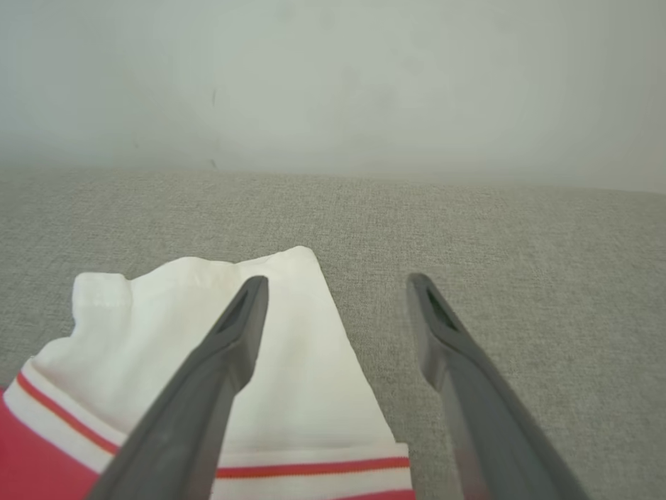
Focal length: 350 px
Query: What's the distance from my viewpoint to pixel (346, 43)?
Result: 32.1 cm
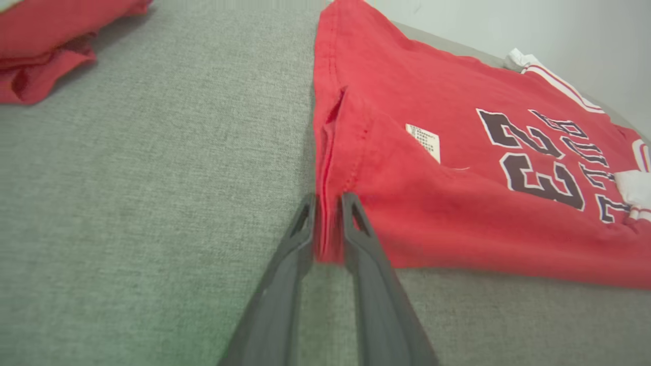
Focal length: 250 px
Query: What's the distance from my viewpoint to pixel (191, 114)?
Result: 13.6 cm
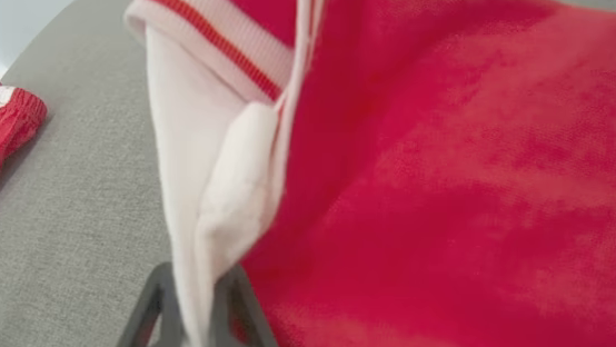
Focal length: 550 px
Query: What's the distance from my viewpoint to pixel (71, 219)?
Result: 27.7 cm
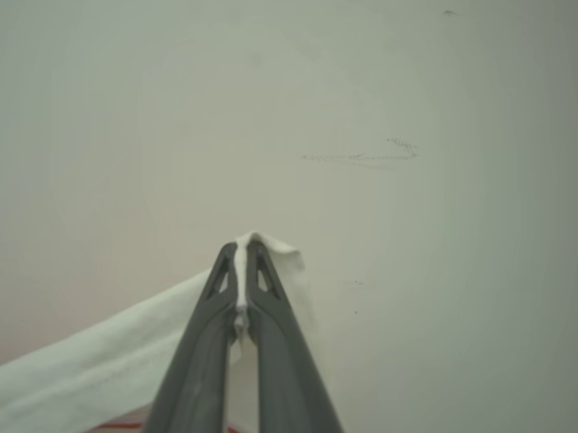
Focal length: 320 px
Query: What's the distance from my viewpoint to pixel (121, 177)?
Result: 29.4 cm
